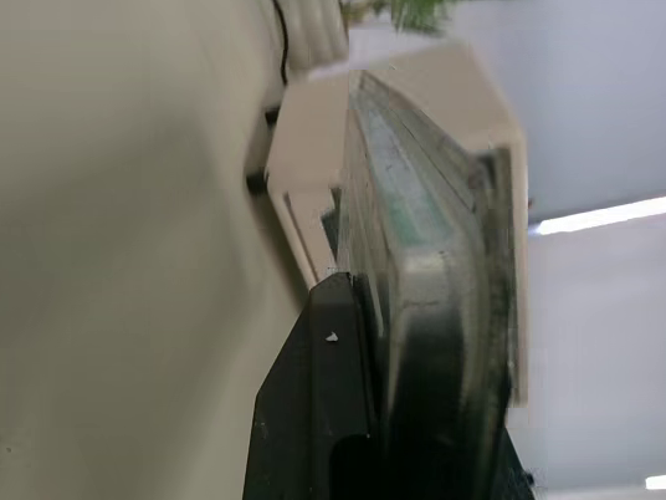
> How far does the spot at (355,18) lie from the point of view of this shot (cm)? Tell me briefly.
The spot at (355,18) has a depth from the camera of 60.2cm.
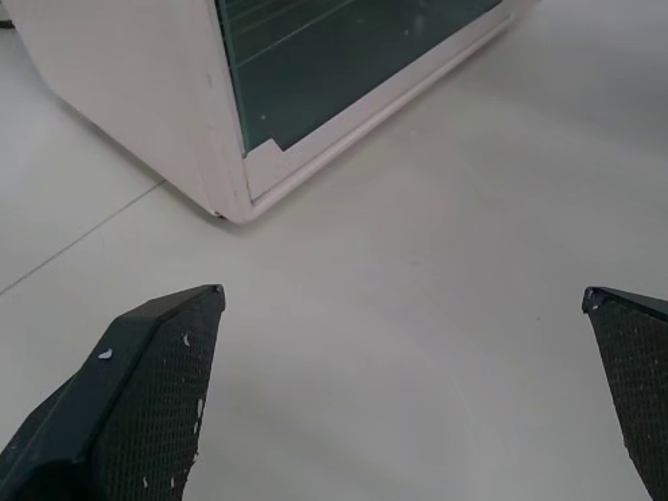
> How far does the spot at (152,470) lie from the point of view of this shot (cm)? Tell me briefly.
The spot at (152,470) has a depth from the camera of 7.0cm.
